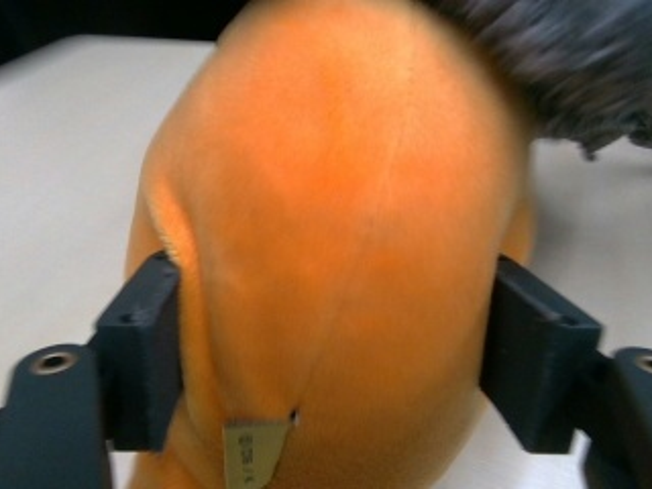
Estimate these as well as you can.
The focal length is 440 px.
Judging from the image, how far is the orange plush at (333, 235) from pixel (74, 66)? Close to 57.1 centimetres.
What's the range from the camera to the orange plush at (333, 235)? Close to 7.0 centimetres.
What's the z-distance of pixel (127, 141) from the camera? The camera is 34.3 centimetres from pixel (127, 141).
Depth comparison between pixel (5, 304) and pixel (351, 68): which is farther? It would be pixel (5, 304).
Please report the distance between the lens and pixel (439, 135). Approximately 7.6 centimetres.
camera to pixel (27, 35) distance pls 125.7 centimetres or so.
